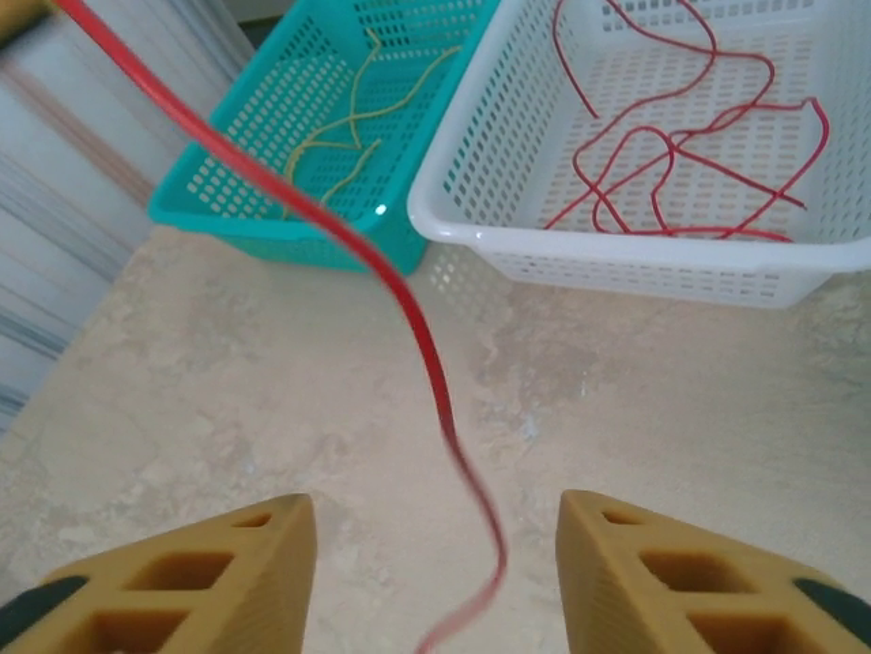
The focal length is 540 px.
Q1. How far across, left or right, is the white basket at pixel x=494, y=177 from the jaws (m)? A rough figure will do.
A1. right by 0.04 meters

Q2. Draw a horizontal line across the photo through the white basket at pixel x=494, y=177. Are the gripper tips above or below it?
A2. below

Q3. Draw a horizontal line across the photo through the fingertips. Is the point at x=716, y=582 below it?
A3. yes

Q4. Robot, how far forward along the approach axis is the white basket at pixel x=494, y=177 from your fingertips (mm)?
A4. 343 millimeters

